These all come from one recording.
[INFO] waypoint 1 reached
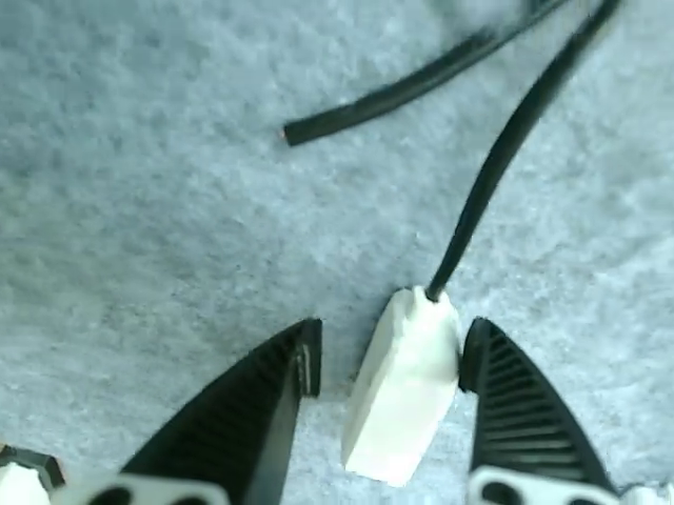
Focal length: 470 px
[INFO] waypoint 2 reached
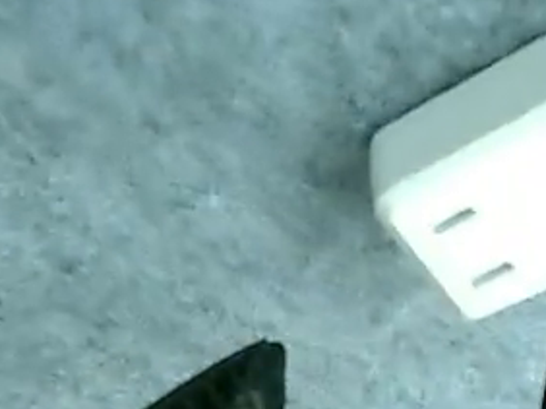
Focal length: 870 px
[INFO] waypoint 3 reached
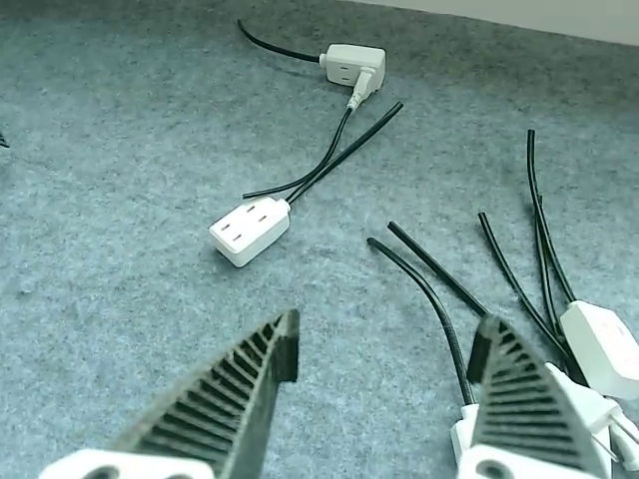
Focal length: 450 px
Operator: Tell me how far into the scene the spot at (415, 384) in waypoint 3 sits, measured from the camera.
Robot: 10.1 inches
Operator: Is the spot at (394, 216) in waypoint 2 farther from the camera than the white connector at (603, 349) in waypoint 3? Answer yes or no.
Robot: No
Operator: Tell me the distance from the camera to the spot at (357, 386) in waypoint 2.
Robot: 7.1 inches
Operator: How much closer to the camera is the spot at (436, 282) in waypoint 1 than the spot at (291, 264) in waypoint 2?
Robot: 1.4 inches
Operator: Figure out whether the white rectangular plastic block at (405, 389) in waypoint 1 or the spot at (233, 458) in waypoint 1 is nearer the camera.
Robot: The spot at (233, 458) in waypoint 1
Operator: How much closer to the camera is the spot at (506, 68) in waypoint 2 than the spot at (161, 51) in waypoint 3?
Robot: 12.3 inches
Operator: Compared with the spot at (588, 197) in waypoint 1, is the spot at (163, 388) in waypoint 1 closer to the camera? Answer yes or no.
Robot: No
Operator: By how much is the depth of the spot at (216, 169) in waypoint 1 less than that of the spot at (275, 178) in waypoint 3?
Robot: 9.0 inches
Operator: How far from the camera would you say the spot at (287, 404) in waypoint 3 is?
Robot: 10.1 inches
